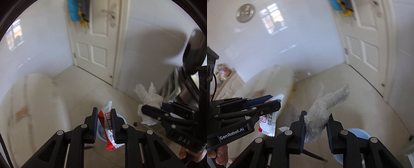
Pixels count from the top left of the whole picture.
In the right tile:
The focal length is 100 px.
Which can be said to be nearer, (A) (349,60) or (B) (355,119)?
(B) (355,119)

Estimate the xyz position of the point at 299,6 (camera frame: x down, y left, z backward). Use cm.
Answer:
(-102.4, 15.5, -100.8)

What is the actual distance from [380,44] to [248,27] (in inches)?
60.32

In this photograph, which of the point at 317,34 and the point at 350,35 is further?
the point at 317,34

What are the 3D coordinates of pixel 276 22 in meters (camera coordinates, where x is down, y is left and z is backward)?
(-0.816, 0.461, -1.078)

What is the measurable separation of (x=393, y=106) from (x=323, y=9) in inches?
56.54

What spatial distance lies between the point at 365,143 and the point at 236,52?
1.69 meters

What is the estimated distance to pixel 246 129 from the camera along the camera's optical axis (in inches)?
3.78

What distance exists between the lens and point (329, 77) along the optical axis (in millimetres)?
1424

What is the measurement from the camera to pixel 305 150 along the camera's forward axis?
19.05 inches

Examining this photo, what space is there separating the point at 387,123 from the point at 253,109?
975 mm

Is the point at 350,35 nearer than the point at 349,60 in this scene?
Yes

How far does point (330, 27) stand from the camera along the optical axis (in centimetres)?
124.0

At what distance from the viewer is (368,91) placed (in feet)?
3.21

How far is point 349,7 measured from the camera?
2.016 ft

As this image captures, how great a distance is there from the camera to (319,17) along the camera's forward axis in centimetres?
113.7

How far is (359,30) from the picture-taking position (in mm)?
773
